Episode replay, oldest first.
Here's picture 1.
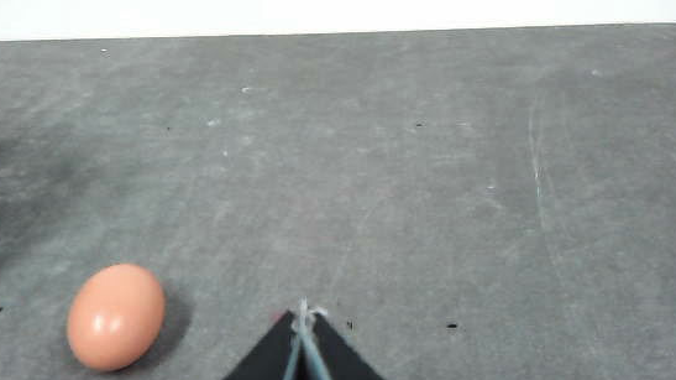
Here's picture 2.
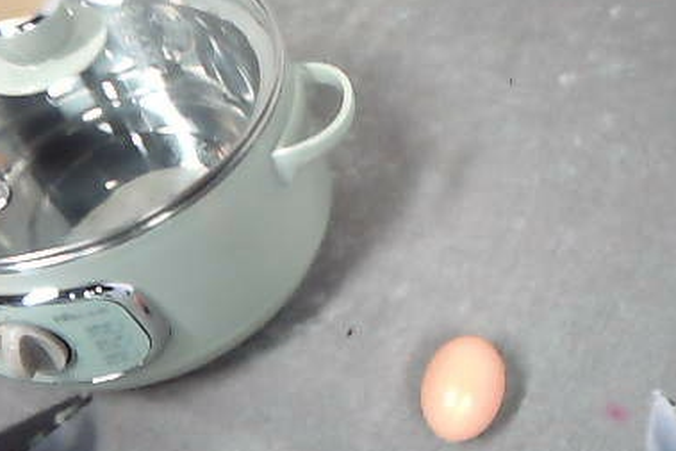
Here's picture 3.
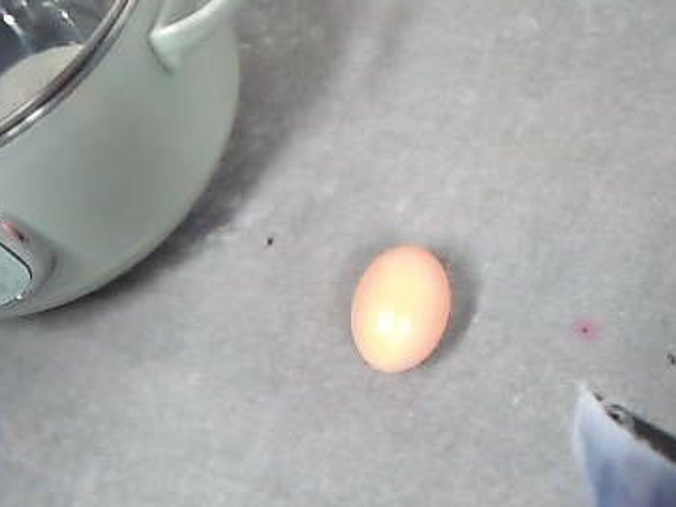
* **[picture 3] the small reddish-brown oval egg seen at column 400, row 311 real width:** 45 mm.
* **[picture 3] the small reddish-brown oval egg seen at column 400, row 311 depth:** 364 mm.
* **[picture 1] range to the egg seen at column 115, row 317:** 259 mm.
